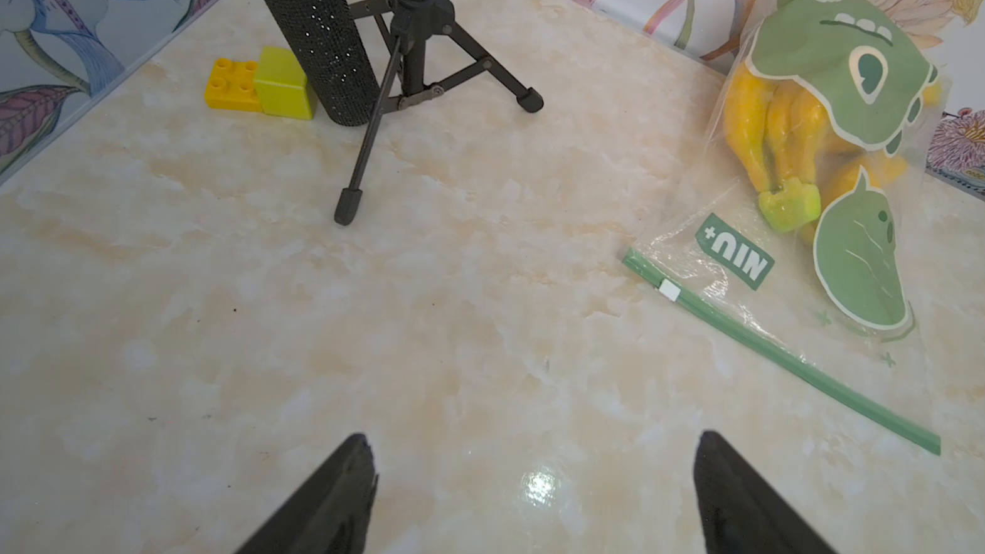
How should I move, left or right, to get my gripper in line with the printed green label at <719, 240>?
right
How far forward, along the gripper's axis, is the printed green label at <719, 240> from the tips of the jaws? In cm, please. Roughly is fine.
20 cm
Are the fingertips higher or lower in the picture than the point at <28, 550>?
higher
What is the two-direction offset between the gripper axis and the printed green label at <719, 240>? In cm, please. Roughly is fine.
right: 13 cm, then down: 6 cm
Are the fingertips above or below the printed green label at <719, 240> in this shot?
below
